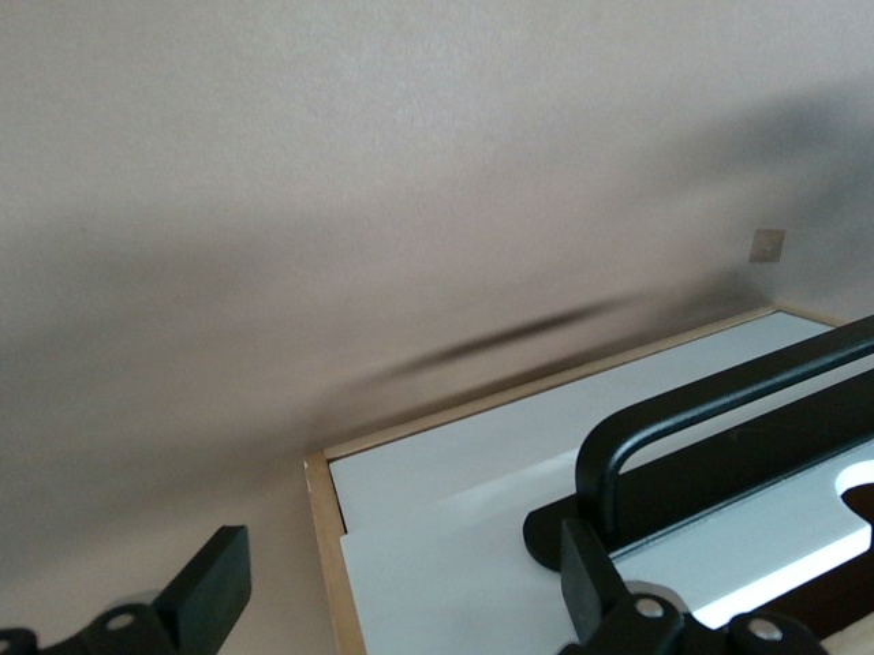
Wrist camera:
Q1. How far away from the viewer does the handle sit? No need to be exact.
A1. 17cm

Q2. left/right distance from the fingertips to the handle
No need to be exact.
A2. 8cm right

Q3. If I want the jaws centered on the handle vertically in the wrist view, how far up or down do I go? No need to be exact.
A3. 3cm up

